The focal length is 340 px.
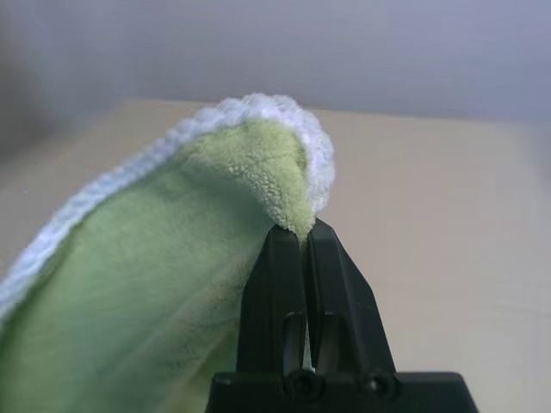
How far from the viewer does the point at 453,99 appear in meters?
0.833

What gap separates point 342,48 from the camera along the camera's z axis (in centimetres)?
80.2

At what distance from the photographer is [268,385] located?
0.062 metres

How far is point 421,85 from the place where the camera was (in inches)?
32.43

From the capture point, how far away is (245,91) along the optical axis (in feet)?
2.965
